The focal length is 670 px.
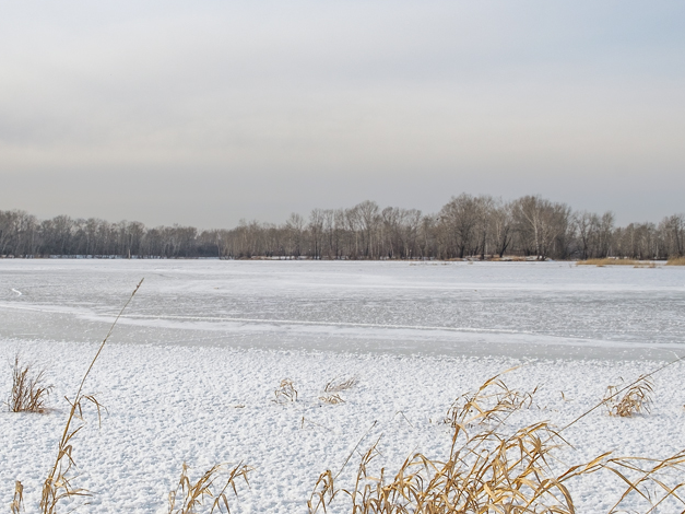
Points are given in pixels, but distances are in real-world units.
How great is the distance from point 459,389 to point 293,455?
96.6 inches

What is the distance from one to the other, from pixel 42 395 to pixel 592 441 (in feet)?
13.5

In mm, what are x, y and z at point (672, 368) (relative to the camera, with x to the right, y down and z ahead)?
(3556, 1235, 7704)

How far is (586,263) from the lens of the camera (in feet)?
201

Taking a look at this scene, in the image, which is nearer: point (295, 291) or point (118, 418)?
point (118, 418)

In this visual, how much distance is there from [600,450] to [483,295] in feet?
48.2

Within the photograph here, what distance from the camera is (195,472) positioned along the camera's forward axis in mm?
3586

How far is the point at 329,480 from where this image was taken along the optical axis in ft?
10.1

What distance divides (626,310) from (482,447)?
11.7 meters

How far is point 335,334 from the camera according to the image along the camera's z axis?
1030cm

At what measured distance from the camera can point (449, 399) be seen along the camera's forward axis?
5670 millimetres

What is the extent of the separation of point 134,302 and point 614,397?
12372 millimetres

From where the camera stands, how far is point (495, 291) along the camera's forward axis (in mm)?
20855

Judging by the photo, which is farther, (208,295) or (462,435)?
(208,295)

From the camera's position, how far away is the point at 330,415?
16.5 feet

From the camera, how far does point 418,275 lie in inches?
1311

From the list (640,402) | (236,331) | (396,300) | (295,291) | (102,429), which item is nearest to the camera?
(102,429)

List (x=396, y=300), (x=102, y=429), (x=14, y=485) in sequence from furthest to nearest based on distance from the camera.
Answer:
(x=396, y=300) → (x=102, y=429) → (x=14, y=485)

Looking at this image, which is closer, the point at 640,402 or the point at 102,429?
the point at 102,429

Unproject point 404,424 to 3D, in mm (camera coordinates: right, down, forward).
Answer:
(433, 1210, 4831)

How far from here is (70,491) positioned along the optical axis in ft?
10.1

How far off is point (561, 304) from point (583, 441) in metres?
12.0

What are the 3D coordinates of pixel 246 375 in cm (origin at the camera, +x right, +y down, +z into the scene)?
(-96, 118, 653)
